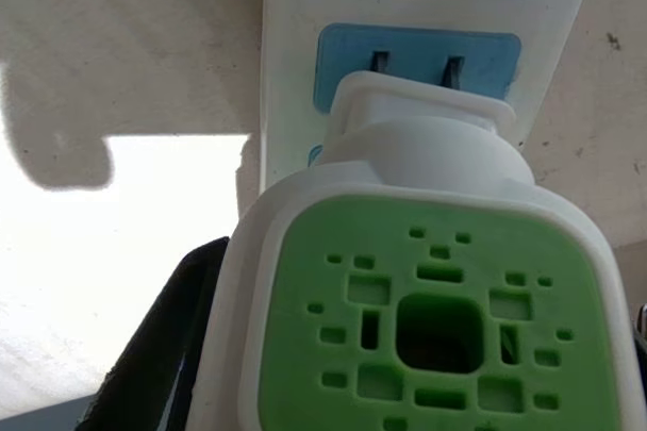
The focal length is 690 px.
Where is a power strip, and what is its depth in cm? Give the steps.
Location: (293, 49)
Edges: (261, 49), (562, 49)
Size in the image = 562 - 261 = 301 px
Actual size: about 6.1 cm
Distance from the camera = focal length * actual size / size in the image = 690 * 6.1 / 301 = 14.0 cm
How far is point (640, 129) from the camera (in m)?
0.194
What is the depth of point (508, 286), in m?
0.084
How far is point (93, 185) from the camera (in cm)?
21.3
